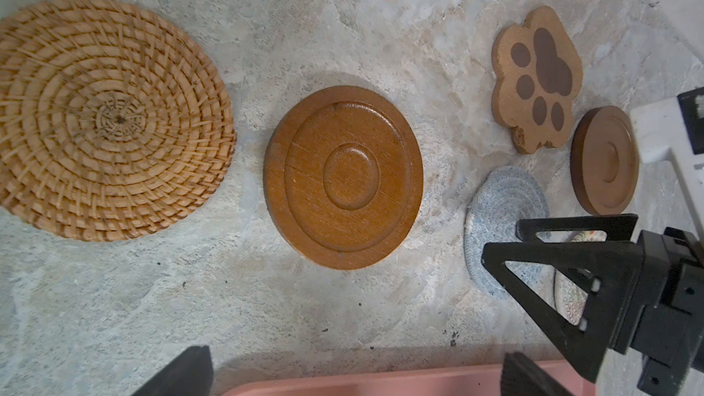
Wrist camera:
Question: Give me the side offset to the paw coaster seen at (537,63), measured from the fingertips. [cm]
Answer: 16.9cm right.

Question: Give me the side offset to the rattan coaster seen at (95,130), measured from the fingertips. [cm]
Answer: 12.2cm left.

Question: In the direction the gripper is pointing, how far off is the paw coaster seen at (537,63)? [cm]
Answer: 24.2cm.

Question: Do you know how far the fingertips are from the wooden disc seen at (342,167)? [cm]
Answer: 12.4cm.

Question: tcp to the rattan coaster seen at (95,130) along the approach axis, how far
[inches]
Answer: 3.3in.

